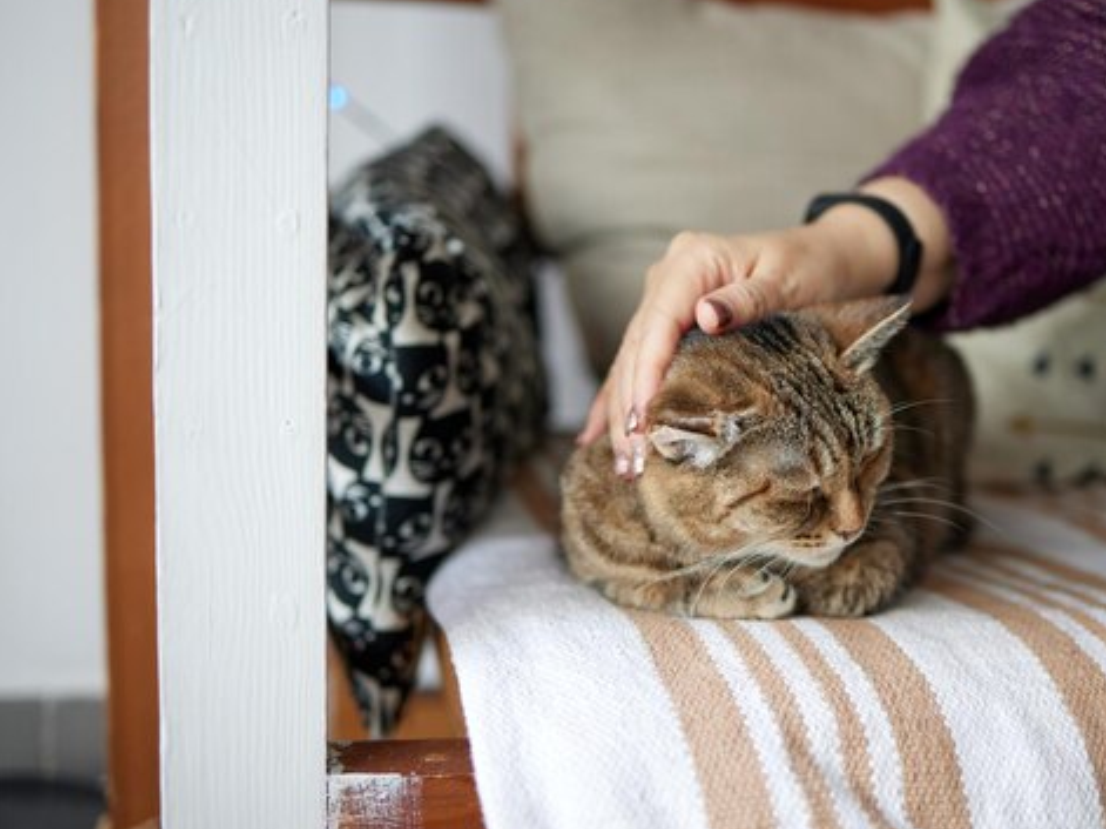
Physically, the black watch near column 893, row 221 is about 73 mm in length.
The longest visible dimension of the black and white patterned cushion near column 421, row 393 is 363 mm.
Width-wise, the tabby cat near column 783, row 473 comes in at 171 mm.
